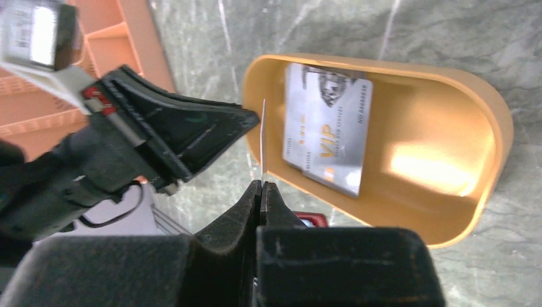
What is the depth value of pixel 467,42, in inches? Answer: ~6.0 inches
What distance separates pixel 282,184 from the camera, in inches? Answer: ~12.4 inches
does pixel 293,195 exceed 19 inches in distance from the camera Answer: No
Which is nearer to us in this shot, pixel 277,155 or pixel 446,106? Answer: Pixel 446,106
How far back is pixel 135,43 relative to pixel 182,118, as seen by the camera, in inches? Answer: ~7.8 inches
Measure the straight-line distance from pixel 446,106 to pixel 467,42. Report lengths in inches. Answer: ~1.4 inches
